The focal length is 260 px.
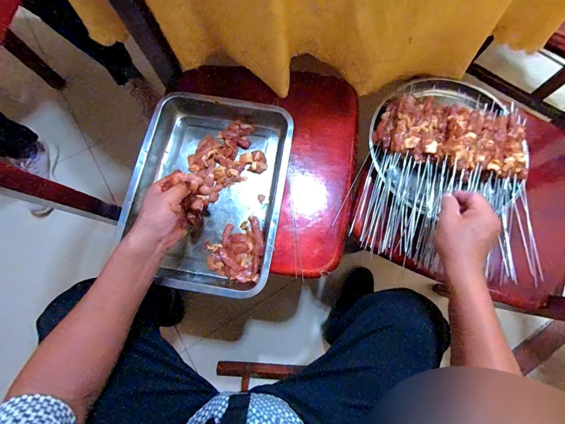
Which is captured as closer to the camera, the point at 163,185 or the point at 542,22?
the point at 163,185

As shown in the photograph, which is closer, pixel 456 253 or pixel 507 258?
pixel 456 253

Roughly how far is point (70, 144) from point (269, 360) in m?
0.993

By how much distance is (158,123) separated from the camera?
494mm

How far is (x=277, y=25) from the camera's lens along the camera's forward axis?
0.408 metres

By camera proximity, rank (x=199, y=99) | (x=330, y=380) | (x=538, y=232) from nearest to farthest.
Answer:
(x=330, y=380)
(x=199, y=99)
(x=538, y=232)

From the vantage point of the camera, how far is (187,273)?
454 millimetres

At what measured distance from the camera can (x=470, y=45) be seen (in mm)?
464

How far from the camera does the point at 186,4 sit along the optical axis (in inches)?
18.25

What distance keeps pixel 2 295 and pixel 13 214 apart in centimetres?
26.9

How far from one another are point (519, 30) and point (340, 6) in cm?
42.5

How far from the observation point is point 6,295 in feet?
2.783

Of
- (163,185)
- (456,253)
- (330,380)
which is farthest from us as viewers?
(330,380)

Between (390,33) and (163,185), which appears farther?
(390,33)

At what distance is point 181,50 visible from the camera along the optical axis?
1.748ft

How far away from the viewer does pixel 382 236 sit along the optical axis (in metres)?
0.470

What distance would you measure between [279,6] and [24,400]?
0.579 metres

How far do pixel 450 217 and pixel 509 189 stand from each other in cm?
23.6

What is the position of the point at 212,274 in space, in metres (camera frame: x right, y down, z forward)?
(-0.123, 0.109, 0.460)

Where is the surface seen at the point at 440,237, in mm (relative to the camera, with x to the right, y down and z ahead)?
(218, 36, 363)

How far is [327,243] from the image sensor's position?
0.483 meters

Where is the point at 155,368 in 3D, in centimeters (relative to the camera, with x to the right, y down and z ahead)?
(-20.7, 25.6, 43.0)

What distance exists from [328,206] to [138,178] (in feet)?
1.137
